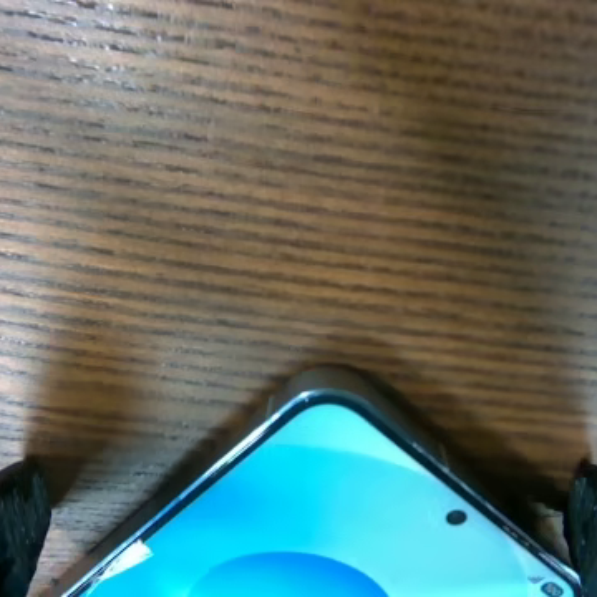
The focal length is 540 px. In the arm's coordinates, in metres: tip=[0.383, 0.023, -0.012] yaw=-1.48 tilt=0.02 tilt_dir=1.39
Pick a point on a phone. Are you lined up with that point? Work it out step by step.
Phone: pixel (335, 511)
Spot straight below the gripper: (310, 490)
Gap right in the picture ≈ 0.005 m
Gap up in the picture ≈ 0.000 m
Picture right, in the arm's axes = (cos(yaw), sin(yaw)) = (cos(-1.48), sin(-1.48)) = (0.091, -0.996)
Picture up, in the arm's axes = (-sin(yaw), cos(yaw)) = (0.996, 0.091)
Move = gap right × picture right + gap up × picture up = 0.005 × (0.091, -0.996) + 0.000 × (0.996, 0.091) = (0.000, -0.005) m
New position = tip + move = (0.383, 0.023) + (0.000, -0.005) = (0.383, 0.018) m
Length of the move = √(0.000² + (-0.005)²) = 0.005 m
Lined up (within 0.02 m)? 0.005 < 0.02, so yes
